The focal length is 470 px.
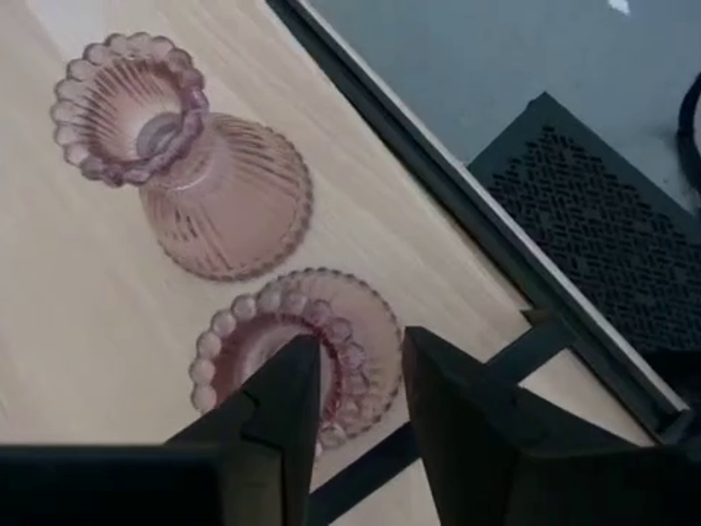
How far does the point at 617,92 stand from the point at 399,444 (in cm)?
134.8

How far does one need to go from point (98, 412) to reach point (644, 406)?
1.077ft

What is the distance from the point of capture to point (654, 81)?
123.3 cm

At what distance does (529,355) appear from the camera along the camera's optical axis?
0.17 m

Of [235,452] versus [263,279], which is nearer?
[235,452]

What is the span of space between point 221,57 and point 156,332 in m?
0.12

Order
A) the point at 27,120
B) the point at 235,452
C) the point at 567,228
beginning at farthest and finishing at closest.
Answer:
the point at 567,228 → the point at 27,120 → the point at 235,452

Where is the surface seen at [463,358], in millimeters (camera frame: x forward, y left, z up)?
(88, -20, -17)

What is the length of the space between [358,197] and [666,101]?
1337 millimetres

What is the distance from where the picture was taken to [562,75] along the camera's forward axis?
124.5 centimetres

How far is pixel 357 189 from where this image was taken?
19.8 centimetres

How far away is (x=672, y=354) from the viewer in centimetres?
37.6

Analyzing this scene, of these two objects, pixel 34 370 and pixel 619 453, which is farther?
pixel 34 370

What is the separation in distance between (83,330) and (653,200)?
67.7 cm

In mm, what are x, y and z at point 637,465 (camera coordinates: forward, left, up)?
(41, -24, -17)

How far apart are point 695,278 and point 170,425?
2.194ft

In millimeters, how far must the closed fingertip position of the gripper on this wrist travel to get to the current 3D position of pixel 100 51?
95

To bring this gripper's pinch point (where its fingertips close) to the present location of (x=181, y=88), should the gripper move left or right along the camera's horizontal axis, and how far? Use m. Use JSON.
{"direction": "left", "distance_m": 0.043}

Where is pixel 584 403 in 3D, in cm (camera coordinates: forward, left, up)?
(32.9, -15.7, -9.5)

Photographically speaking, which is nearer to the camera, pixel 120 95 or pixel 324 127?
pixel 120 95

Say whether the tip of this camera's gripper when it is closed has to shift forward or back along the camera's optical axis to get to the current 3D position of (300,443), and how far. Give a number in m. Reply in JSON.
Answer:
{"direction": "back", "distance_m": 0.041}

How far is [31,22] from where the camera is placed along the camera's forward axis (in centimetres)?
21.8

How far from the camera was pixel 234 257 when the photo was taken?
0.605 feet

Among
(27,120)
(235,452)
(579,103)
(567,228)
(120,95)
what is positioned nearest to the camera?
(235,452)

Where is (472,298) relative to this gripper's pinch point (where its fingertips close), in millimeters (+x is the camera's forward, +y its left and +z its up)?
(79, -45, 6)

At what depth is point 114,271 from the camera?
19.7 cm

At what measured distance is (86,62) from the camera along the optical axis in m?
0.11
